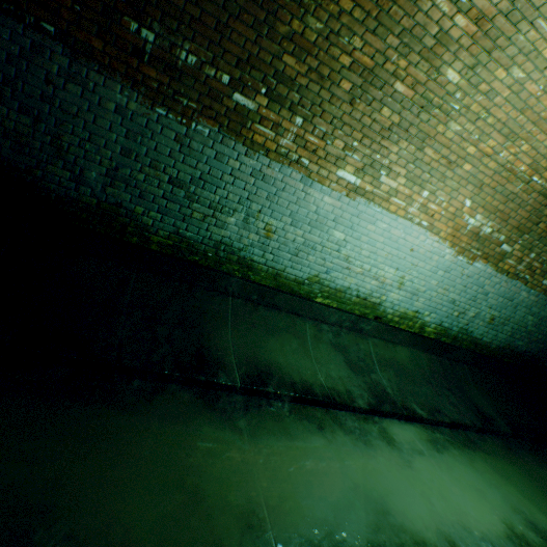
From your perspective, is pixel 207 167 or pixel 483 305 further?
pixel 483 305

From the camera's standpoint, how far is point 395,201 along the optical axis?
15.6 feet

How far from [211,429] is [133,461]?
74cm

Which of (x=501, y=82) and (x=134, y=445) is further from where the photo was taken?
(x=501, y=82)

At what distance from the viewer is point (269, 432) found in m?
3.23

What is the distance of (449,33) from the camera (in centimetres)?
341

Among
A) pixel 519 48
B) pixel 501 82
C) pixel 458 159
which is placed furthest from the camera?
pixel 458 159

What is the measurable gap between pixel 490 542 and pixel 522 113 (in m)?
4.70

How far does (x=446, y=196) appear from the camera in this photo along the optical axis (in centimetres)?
493

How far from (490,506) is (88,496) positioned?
4.18 meters

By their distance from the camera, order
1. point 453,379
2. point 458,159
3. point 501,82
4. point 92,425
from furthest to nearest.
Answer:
point 453,379, point 458,159, point 501,82, point 92,425

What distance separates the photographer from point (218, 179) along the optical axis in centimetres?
391

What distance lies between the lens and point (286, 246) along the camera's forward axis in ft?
15.0

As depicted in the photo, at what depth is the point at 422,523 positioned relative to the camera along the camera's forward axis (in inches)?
123

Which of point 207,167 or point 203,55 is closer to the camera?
point 203,55

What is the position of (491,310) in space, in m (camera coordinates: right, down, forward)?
(4.11, 0.71, 6.48)

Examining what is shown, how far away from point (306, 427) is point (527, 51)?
451cm

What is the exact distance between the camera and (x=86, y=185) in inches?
139

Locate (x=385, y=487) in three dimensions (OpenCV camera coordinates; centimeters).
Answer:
(109, 209, 331)

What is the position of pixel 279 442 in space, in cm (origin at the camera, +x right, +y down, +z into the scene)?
(5, 161, 317)

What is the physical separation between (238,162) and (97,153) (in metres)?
1.52

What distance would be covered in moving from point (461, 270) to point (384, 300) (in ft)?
4.74

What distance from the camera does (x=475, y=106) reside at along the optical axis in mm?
4065
